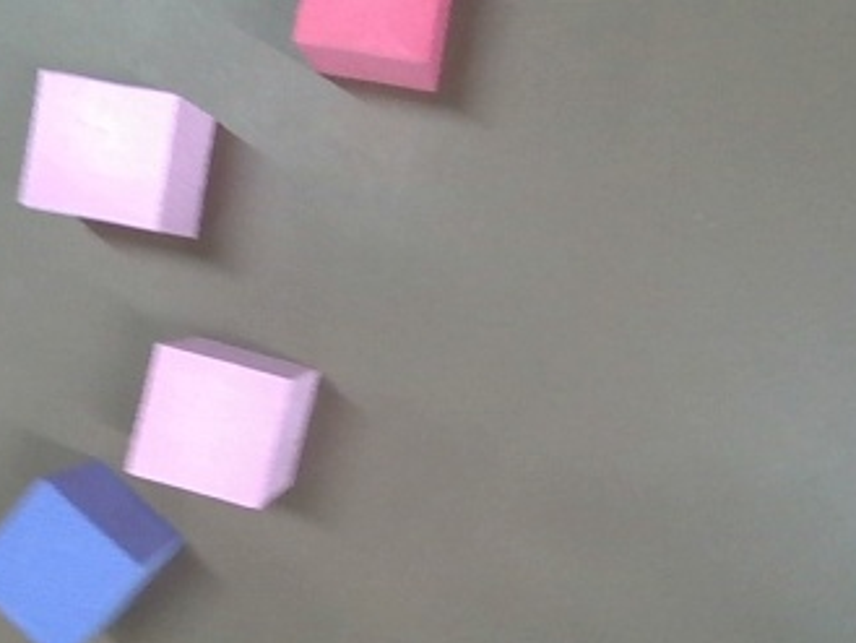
Input: The pink cube at <222, 410> stays put; if you carried the blue-purple block at <84, 545> there, would you move it right or left across the image?
Output: right
Input: For the pink cube at <222, 410> to reach the location of the pink block at <373, 16>, what distances along the camera's left/right, up/down and forward/back are needed? I need it in metres. A rough figure will do.
Output: right: 0.07 meters, then up: 0.17 meters, then back: 0.01 meters
Input: Quick one: the blue-purple block at <84, 545> wider than 0.03 meters? Write 1 for yes and 0 for no.
Output: 1
Input: From the pink block at <373, 16>, is the blue-purple block at <84, 545> down or up in the frame?
Output: down
